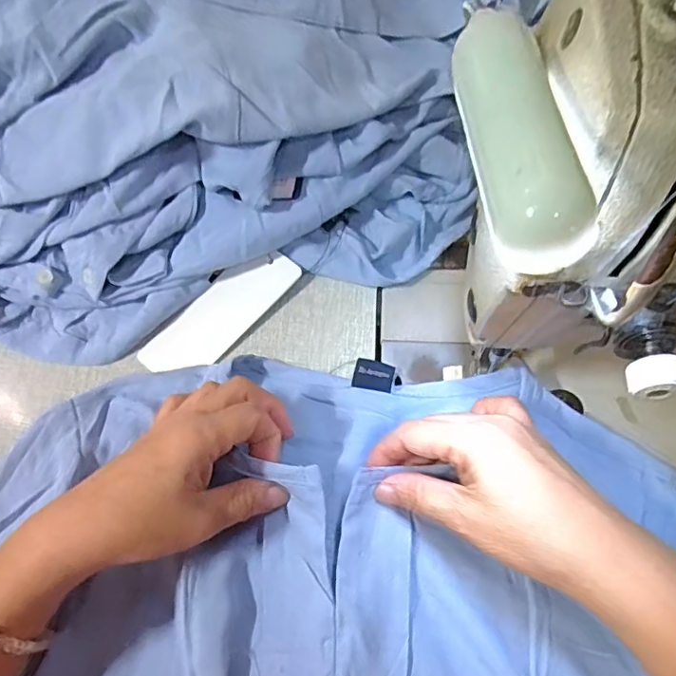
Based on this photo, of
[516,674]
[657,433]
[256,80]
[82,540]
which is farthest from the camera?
[256,80]

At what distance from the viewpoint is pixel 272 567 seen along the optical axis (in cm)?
28.0

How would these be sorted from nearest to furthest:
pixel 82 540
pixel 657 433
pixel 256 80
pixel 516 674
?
pixel 82 540 < pixel 516 674 < pixel 657 433 < pixel 256 80

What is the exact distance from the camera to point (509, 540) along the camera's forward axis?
0.237 metres

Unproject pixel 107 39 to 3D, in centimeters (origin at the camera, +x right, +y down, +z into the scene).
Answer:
(-15.4, -18.8, 39.7)

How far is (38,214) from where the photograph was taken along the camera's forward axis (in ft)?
1.237

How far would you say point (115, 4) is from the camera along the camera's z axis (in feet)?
1.331

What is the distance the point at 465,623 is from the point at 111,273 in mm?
309

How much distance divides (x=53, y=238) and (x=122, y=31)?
0.143 m

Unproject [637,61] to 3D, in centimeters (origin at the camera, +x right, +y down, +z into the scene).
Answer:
(7.7, -6.9, 16.5)

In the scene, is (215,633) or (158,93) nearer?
(215,633)

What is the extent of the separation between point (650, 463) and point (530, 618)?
117mm

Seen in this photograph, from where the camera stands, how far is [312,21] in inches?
16.96

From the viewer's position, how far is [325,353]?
366 mm

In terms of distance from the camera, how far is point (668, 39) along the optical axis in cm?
16.6

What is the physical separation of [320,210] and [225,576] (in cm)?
24.2

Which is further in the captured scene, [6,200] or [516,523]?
[6,200]

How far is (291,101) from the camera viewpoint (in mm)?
373

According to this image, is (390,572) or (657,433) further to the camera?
(657,433)

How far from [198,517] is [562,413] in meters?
0.221

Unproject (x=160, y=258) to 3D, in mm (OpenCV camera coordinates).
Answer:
(-122, -48, 381)

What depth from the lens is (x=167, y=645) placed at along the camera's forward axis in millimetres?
263

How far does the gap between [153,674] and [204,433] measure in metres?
0.135
